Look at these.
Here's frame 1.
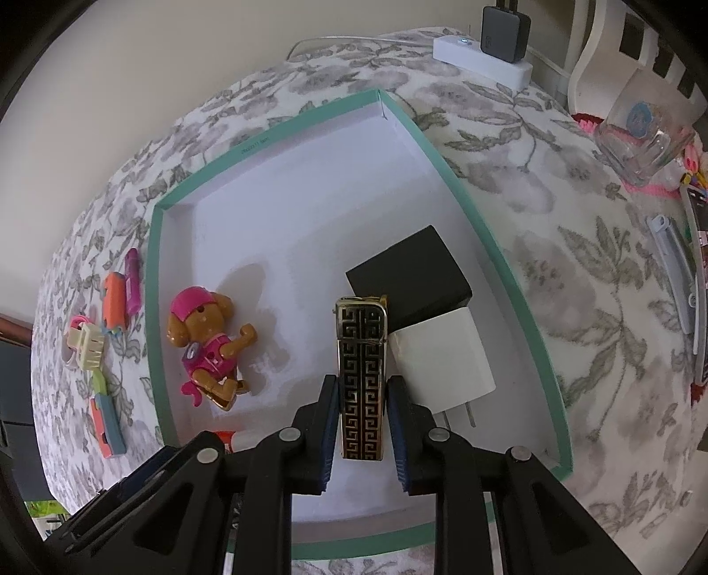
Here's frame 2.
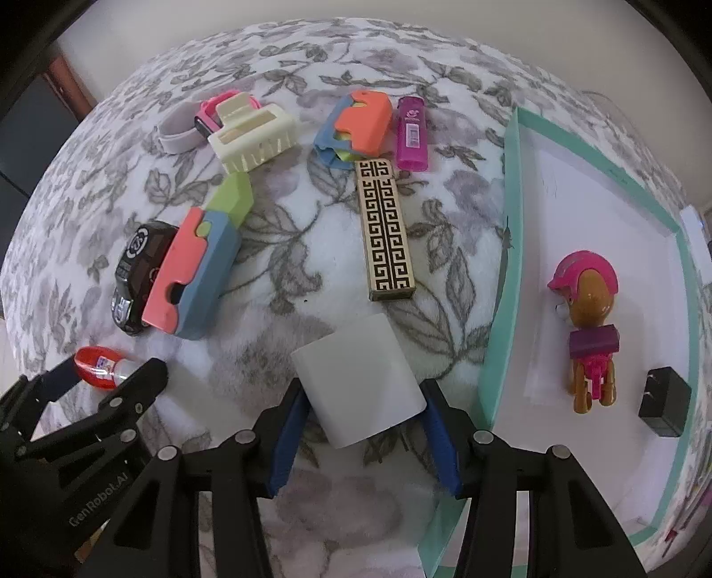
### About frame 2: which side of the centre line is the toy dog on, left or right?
Right.

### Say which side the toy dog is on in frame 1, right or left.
Left.

